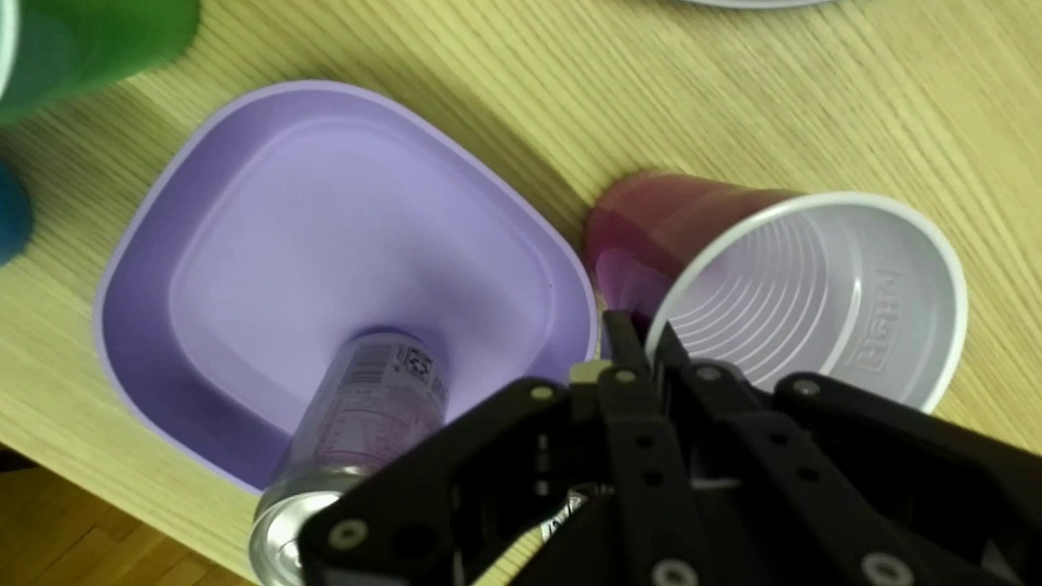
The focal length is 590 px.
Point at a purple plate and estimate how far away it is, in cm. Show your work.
Location: (359, 212)
Edges: (98, 351), (518, 195)
Apparent span = √((518 − 98)² + (351 − 195)²) = 448 px
Physical span ≈ 18.0 cm
Depth = focal length × physical span ÷ apparent span = 590 × 18.0 ÷ 448 = 23.7 cm
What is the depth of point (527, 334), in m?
0.280
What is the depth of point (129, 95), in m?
0.237
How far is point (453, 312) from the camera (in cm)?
27.4
